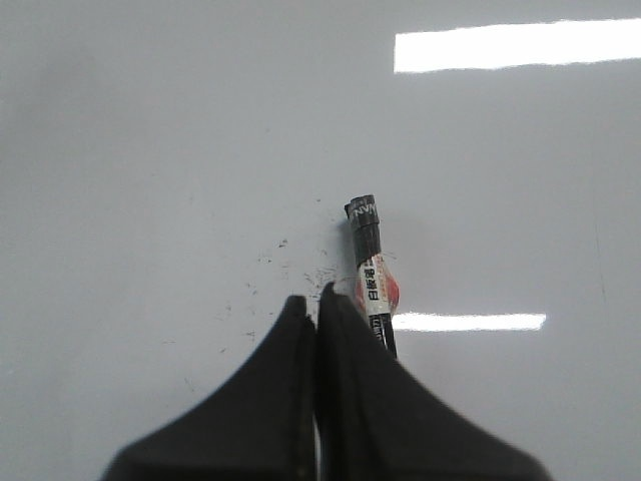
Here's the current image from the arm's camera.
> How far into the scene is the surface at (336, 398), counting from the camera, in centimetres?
8.8 centimetres
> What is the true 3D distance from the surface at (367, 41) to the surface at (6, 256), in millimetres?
313 millimetres
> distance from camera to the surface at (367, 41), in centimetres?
38.8 centimetres
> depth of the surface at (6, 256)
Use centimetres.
35.8 centimetres
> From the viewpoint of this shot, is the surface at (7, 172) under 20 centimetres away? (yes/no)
no
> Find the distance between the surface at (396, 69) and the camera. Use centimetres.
38.2 centimetres
